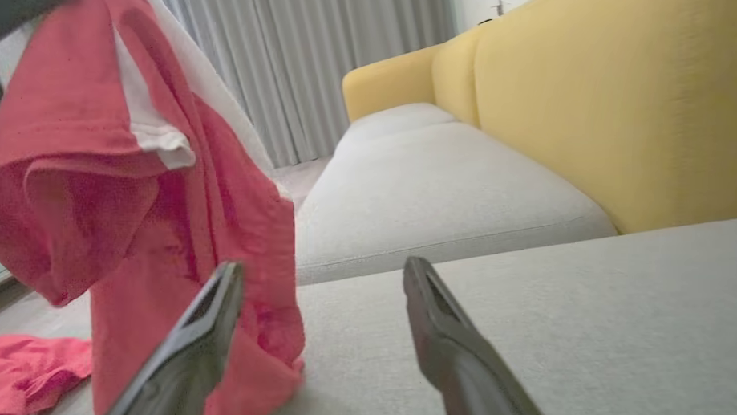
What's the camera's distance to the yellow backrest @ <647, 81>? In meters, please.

approx. 0.555 metres

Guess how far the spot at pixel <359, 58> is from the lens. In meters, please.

approx. 3.611 metres

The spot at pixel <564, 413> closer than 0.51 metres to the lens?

yes

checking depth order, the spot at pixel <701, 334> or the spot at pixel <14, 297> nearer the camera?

the spot at pixel <701, 334>

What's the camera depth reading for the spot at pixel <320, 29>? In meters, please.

approx. 3.534 metres

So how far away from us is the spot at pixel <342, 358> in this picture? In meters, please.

approx. 0.315 metres

